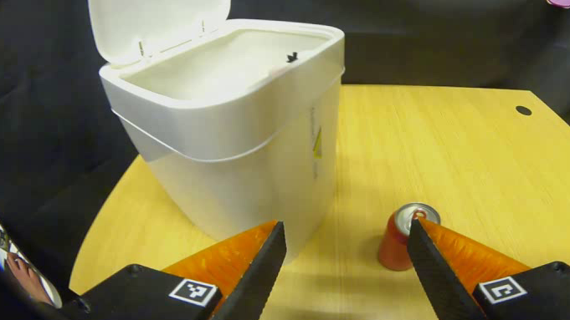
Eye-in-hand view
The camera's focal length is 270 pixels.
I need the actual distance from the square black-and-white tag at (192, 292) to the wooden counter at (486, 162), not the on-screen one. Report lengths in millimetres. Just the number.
521
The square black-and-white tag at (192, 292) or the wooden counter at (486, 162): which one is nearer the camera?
square black-and-white tag
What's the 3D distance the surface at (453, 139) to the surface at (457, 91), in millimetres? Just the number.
253
